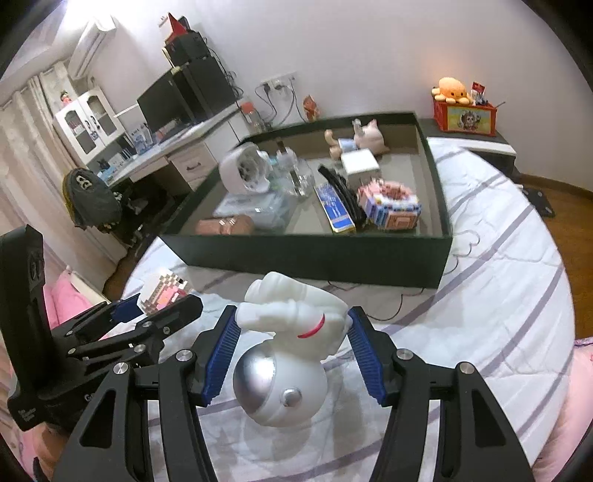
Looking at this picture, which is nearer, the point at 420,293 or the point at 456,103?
the point at 420,293

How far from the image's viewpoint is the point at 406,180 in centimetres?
23.0

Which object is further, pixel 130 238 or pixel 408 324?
pixel 130 238

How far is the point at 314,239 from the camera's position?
5.89 inches

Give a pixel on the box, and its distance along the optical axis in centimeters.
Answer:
(315, 256), 16.4 centimeters

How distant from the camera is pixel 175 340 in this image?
0.195 metres

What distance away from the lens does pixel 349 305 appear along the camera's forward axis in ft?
0.541

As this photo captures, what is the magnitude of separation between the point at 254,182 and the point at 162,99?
5.282 feet

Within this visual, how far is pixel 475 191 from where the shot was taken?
0.180 meters

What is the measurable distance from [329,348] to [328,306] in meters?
0.019

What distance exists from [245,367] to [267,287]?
0.035 m

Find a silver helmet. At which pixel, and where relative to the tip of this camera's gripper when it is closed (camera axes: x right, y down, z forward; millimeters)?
[287,356], offset (-3, 4, -45)

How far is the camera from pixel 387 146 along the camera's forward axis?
0.275m

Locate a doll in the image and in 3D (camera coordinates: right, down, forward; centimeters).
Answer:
[355,139], at (8.4, -15.2, 26.8)

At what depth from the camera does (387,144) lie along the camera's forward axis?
27.3 centimetres

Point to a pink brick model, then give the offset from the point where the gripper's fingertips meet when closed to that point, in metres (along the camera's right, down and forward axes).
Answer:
(389, 208), offset (0.077, -0.074, 0.042)

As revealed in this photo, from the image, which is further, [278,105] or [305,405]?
[278,105]

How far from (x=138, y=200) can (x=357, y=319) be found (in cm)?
196.9

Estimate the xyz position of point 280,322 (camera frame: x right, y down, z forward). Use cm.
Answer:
(-0.4, 2.6, 8.5)

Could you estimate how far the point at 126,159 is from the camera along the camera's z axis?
5.956 feet

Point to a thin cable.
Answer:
[401, 304]

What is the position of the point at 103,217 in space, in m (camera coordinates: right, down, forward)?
(-1.326, -0.256, 1.191)

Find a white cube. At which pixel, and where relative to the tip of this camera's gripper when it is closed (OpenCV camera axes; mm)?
(359,163), offset (75, -139, 108)
